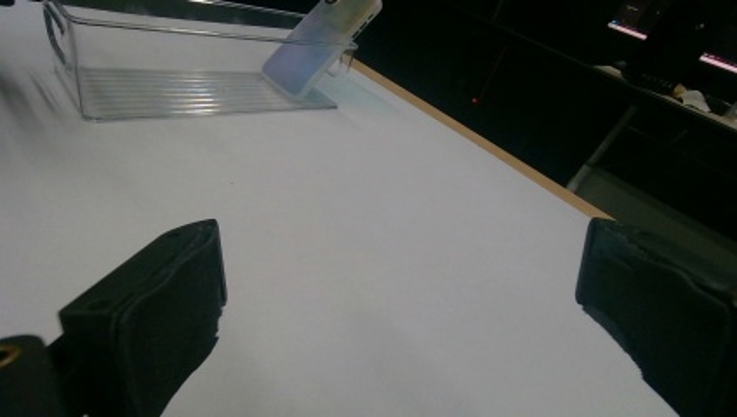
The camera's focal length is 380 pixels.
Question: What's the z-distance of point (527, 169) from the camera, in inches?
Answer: Estimated at 21.3 inches.

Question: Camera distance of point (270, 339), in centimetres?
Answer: Maybe 18.7 centimetres.

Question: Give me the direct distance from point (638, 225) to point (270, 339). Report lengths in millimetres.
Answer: The distance is about 1798 millimetres.

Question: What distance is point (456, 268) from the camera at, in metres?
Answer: It's roughly 0.278 metres from the lens.

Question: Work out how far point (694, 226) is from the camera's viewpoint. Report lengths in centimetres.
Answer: About 144.0 centimetres.

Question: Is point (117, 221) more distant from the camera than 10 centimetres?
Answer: yes

